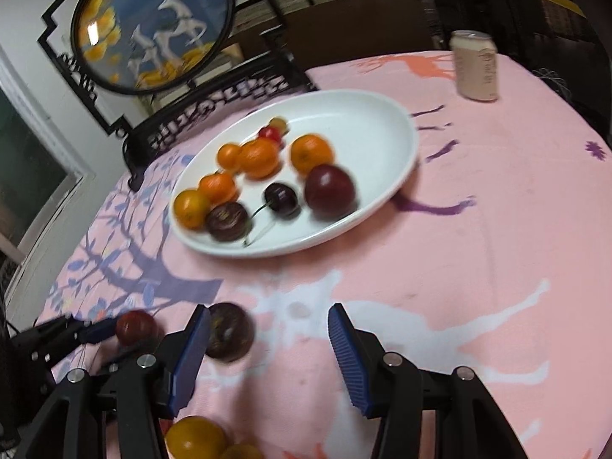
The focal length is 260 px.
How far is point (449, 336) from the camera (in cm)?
11.4
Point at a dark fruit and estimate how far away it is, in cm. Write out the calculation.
Location: (329, 188)
Opposite edges: (330, 164), (330, 218)
Size in the image = 218 - 164 = 54 px
Actual size: about 3.8 cm
Depth = focal length * actual size / size in the image = 260 * 3.8 / 54 = 18.3 cm
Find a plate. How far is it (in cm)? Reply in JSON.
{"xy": [372, 134], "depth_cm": 23.5}
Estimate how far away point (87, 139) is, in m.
1.022
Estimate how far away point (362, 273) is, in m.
0.164
